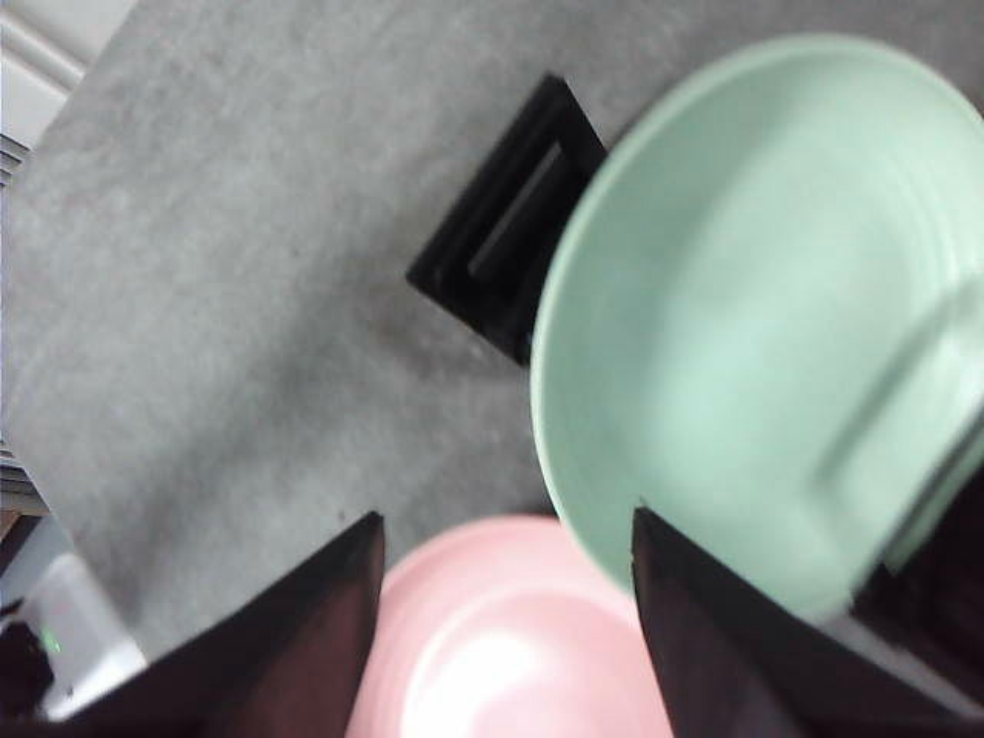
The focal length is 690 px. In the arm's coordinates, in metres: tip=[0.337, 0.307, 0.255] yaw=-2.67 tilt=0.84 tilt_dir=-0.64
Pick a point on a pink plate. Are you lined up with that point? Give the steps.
Pink plate: pixel (508, 644)
Spot straight below the gripper: (720, 593)
Error right in the image ~ -0.101 m
Error up in the image ~ -0.024 m
Image right, in the arm's axes = (cos(yaw), sin(yaw)) = (cos(-2.67), sin(-2.67)) = (-0.891, -0.454)
Image up, in the arm's axes = (-sin(yaw), cos(yaw)) = (0.454, -0.891)
Move = error right * image right + error up * image up = -0.101 * (-0.891, -0.454) + (-0.024) * (0.454, -0.891) = (0.079, 0.067) m
Goal = tip + move = (0.337, 0.307) + (0.079, 0.067) = (0.416, 0.374) m
Distance to move = sqrt(0.079**2 + 0.067**2) = 0.104 m
Lined up (within 0.02 m)? 0.104 >= 0.02, so no
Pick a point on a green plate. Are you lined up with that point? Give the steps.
Green plate: pixel (754, 308)
Spot straight below the gripper: (720, 593)
Error right in the image ~ 0.035 m
Error up in the image ~ 0.095 m
Image right, in the arm's axes = (cos(yaw), sin(yaw)) = (cos(-2.67), sin(-2.67)) = (-0.891, -0.454)
Image up, in the arm's axes = (-sin(yaw), cos(yaw)) = (0.454, -0.891)
Move = error right * image right + error up * image up = 0.035 * (-0.891, -0.454) + 0.095 * (0.454, -0.891) = (0.012, -0.101) m
Goal = tip + move = (0.337, 0.307) + (0.012, -0.101) = (0.349, 0.206) m
Distance to move = sqrt(0.012**2 + (-0.101)**2) = 0.102 m
Lined up (within 0.02 m)? 0.102 >= 0.02, so no
